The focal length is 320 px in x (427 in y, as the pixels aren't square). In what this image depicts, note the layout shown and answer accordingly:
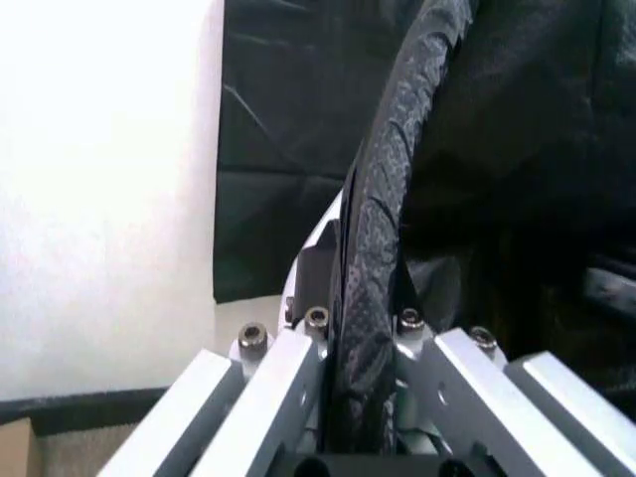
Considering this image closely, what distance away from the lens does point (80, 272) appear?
338 millimetres

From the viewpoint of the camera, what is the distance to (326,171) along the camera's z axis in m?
0.344

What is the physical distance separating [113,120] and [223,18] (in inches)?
4.77

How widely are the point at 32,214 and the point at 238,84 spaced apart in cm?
21.8

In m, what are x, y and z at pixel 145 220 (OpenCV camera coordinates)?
(-0.178, -0.017, 0.334)

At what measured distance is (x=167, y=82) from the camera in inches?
11.41

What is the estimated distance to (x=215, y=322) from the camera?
417 millimetres

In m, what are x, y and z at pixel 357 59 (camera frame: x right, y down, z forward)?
(0.040, -0.132, 0.308)

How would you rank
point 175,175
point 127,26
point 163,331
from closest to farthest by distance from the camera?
1. point 127,26
2. point 175,175
3. point 163,331

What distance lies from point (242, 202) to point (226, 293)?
0.085 metres

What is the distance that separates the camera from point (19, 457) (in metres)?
0.365

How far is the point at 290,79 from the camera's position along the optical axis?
0.980 feet

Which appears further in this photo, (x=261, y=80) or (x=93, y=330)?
(x=93, y=330)

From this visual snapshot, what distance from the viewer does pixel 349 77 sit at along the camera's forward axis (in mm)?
313

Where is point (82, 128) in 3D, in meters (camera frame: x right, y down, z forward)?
(-0.209, -0.076, 0.286)

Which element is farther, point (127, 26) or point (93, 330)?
point (93, 330)

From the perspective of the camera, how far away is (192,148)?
0.319 metres

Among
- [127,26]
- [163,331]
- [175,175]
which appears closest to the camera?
[127,26]

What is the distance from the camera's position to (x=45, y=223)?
308 millimetres

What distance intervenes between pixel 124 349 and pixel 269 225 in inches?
8.82

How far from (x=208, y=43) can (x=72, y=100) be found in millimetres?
122
